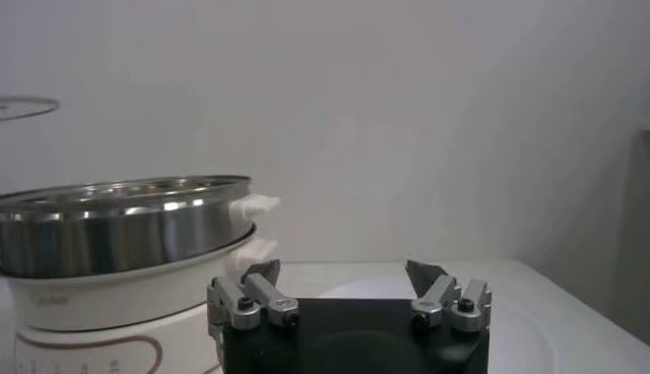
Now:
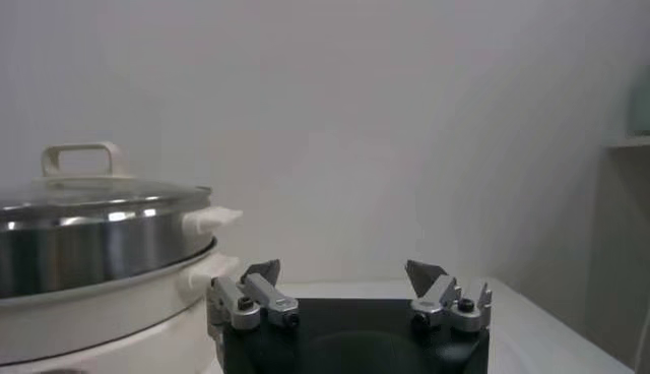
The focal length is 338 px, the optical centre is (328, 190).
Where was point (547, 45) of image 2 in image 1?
[581, 23]
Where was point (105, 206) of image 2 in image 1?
[161, 197]
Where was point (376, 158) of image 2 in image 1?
[401, 143]
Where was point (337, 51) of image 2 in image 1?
[363, 37]
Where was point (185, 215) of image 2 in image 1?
[231, 203]
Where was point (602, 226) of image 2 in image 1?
[633, 208]
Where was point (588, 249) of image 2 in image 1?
[616, 232]
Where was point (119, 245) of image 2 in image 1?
[174, 231]
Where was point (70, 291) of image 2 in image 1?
[136, 271]
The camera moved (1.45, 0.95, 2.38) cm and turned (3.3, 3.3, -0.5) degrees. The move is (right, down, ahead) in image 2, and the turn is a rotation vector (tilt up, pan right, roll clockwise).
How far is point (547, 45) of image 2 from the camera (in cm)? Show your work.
Match in image 1: (581, 23)
Lens distortion: small
Corrected for the turn = (581, 23) rotated by (-3.3, -3.3, 0.5) degrees = (547, 54)
Disparity in y = 54 - 45 = 9 px, too small to triangulate
Depth ~ 66.0 cm
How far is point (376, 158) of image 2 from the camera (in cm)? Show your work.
Match in image 1: (401, 143)
Lens distortion: small
Corrected for the turn = (401, 143) rotated by (-3.3, -3.3, 0.5) degrees = (381, 164)
Disparity in y = 164 - 158 = 6 px, too small to triangulate
Depth ~ 69.3 cm
